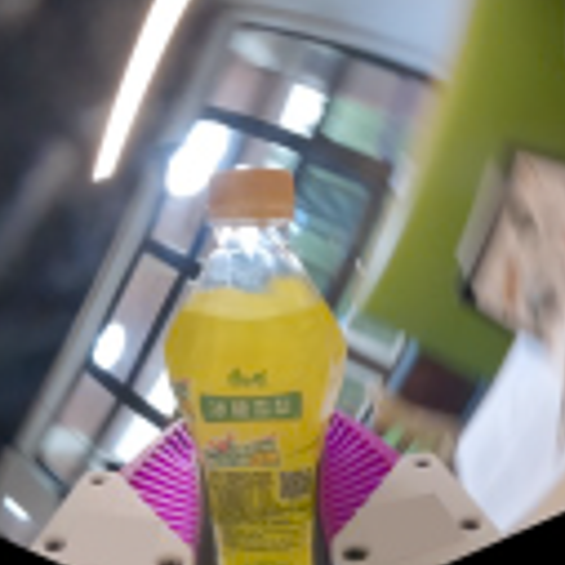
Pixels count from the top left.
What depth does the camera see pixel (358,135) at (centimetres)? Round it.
Around 295cm.
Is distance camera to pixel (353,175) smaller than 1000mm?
No.
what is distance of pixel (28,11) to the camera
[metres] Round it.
Around 1.50m.
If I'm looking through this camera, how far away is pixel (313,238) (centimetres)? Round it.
Around 310cm.
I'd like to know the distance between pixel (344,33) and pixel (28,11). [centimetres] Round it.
Around 244cm.
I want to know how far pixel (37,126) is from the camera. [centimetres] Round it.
Around 210cm.
